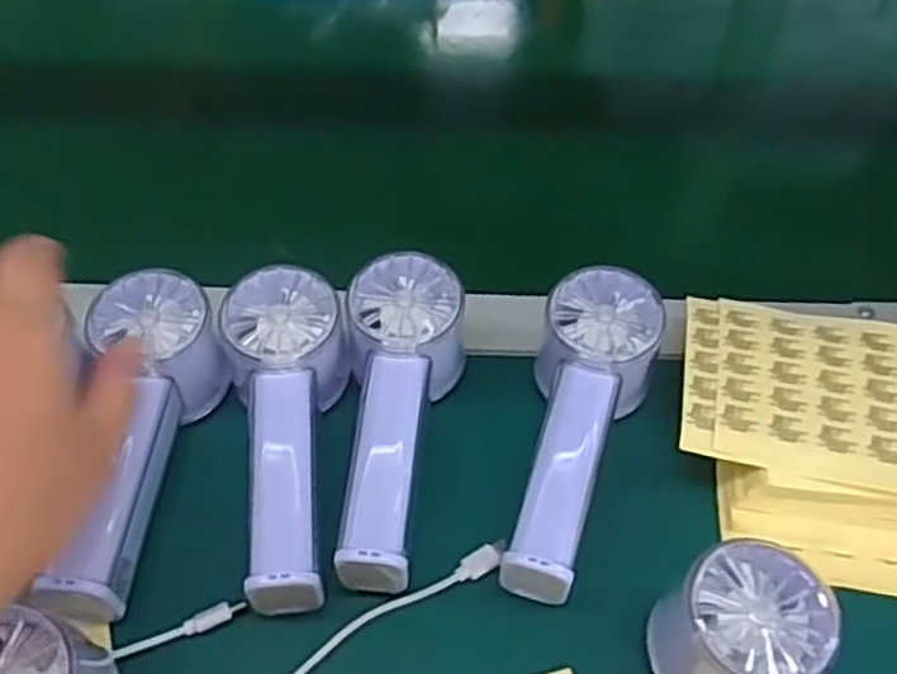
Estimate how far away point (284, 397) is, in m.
0.360
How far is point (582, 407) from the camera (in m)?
0.362
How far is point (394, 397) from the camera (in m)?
0.365
